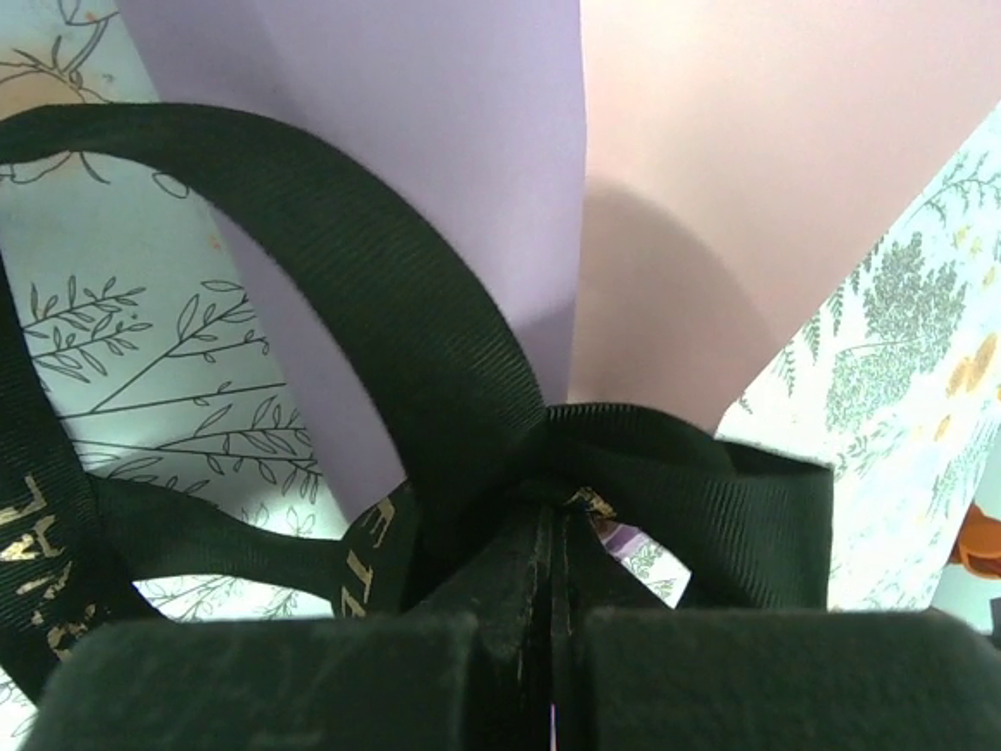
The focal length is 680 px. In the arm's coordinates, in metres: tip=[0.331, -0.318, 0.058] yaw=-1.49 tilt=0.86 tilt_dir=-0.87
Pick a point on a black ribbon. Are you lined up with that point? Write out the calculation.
Black ribbon: at (746, 513)
Spot straight below the gripper: (551, 500)
Error right in the image ≈ 0.002 m
Error up in the image ≈ 0.017 m
Image right, in the arm's axes = (cos(yaw), sin(yaw)) = (cos(-1.49), sin(-1.49)) = (0.081, -0.997)
Image up, in the arm's axes = (-sin(yaw), cos(yaw)) = (0.997, 0.081)
Move = error right × image right + error up × image up = 0.002 × (0.081, -0.997) + 0.017 × (0.997, 0.081) = (0.017, -0.001) m
Goal = tip + move = (0.331, -0.318) + (0.017, -0.001) = (0.348, -0.319) m
Length of the move = √(0.017² + (-0.001)²) = 0.017 m
Lined up (within 0.02 m)? 0.017 < 0.02, so yes
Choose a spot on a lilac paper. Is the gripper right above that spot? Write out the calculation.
Lilac paper: at (411, 99)
Spot straight below the gripper: (551, 500)
Error right in the image ≈ -0.009 m
Error up in the image ≈ 0.082 m
Image right, in the arm's axes = (cos(yaw), sin(yaw)) = (cos(-1.49), sin(-1.49)) = (0.081, -0.997)
Image up, in the arm's axes = (-sin(yaw), cos(yaw)) = (0.997, 0.081)
Move = error right × image right + error up × image up = -0.009 × (0.081, -0.997) + 0.082 × (0.997, 0.081) = (0.081, 0.016) m
Goal = tip + move = (0.331, -0.318) + (0.081, 0.016) = (0.412, -0.302) m
Length of the move = √(0.081² + 0.016²) = 0.083 m
Lined up (within 0.02 m)? 0.083 ≥ 0.02, so no
